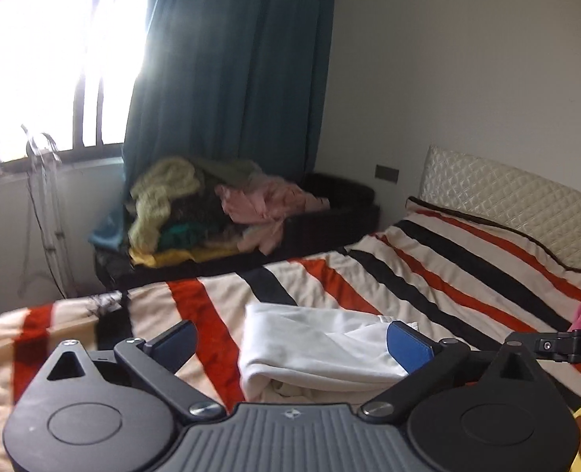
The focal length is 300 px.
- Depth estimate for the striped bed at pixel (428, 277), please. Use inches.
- Around 38.9in.
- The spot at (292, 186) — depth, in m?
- Around 1.771m.
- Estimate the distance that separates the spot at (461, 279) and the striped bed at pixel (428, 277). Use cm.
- Around 13.3cm.
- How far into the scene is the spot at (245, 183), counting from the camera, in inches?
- Around 65.0in.
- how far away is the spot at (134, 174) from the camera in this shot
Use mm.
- Around 1480mm.
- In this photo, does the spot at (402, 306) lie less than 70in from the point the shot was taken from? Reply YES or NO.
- YES.
